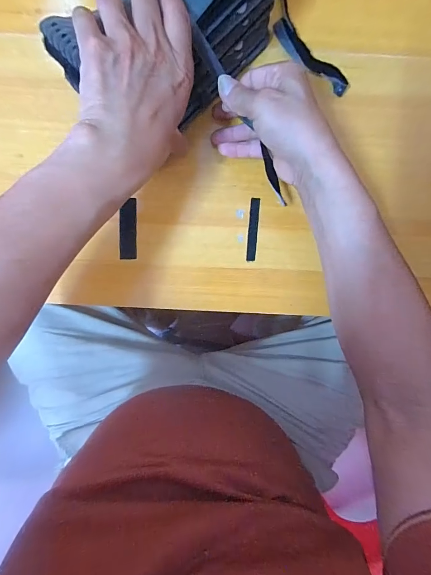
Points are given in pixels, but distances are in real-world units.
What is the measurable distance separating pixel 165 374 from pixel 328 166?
33.9 centimetres

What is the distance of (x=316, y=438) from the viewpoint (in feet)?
1.426

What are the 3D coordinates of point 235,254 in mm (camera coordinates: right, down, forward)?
(23, -38, 363)

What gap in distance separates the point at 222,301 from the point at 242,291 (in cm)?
2.7

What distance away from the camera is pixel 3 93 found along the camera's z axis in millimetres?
358

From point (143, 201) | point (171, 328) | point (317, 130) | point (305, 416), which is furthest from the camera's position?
point (171, 328)

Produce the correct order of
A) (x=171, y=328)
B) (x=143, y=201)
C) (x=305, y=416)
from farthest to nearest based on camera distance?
1. (x=171, y=328)
2. (x=305, y=416)
3. (x=143, y=201)

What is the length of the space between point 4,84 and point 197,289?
321 millimetres

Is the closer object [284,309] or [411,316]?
[411,316]

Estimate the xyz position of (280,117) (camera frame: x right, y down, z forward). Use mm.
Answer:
(53, -139, 259)

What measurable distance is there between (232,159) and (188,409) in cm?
29.1

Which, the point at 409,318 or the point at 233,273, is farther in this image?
the point at 233,273

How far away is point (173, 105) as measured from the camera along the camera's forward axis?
0.828ft

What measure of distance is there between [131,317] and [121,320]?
0.020 metres

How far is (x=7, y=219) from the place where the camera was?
19.8 centimetres

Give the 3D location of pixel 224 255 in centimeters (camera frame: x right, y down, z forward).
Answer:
(1.0, -3.7, 36.3)

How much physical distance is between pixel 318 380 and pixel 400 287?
0.223 m

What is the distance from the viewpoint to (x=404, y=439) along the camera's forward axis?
10.43 inches

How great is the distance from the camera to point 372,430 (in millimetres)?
291

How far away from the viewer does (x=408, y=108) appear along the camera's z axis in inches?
14.11

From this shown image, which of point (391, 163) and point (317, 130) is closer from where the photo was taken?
point (317, 130)

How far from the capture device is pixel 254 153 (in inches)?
13.27

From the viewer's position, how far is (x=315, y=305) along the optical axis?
0.359 meters
